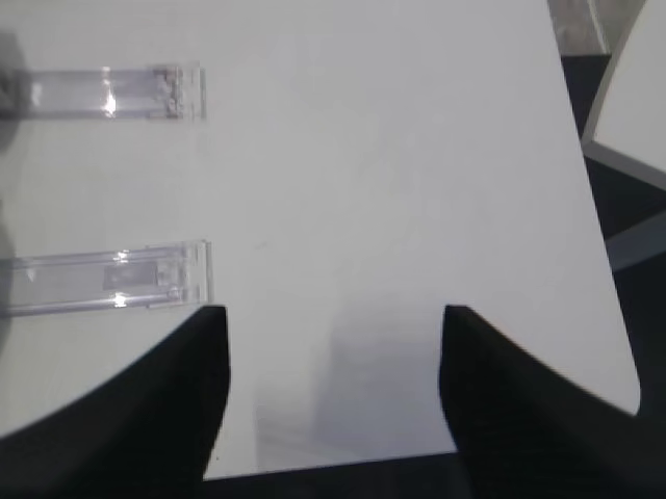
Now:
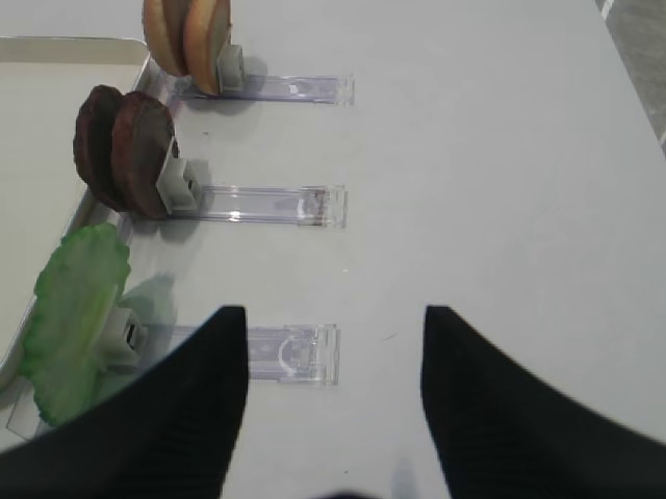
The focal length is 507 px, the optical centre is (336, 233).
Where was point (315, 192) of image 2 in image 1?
[165, 73]
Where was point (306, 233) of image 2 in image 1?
[158, 128]
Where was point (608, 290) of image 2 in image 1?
[481, 171]
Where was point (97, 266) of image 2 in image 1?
out of view
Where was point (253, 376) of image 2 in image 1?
[118, 306]
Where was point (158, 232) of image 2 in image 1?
out of view
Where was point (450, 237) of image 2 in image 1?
[325, 123]
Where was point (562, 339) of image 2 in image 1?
[435, 228]
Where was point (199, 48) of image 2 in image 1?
out of view
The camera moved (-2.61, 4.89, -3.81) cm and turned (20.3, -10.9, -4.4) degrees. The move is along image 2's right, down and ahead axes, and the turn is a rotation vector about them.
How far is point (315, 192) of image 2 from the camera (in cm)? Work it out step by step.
Match in image 1: (165, 73)
Lens distortion: small
Corrected for the turn = (165, 73) rotated by (-20.3, 10.9, 4.4) degrees = (278, 253)
Disparity in y = 253 - 192 = 61 px
Pixels from centre = 253 - 233 = 20 px
Depth = (focal length × move down - pixels from centre × move ahead) / disparity = (507 × 4.89 - 20 × (-3.81)) / 61 = (2479.23 - (-76.2)) / 61 = 2555.43 / 61 = 41.9 cm
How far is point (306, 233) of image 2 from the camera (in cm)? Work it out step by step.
Match in image 1: (158, 128)
Lens distortion: small
Corrected for the turn = (158, 128) rotated by (-20.3, 10.9, 4.4) degrees = (264, 302)
Disparity in y = 302 - 233 = 69 px
Pixels from centre = 302 - 233 = 69 px
Depth = (focal length × move down - pixels from centre × move ahead) / disparity = (507 × 4.89 - 69 × (-3.81)) / 69 = (2479.23 - (-262.89)) / 69 = 2742.12 / 69 = 39.7 cm
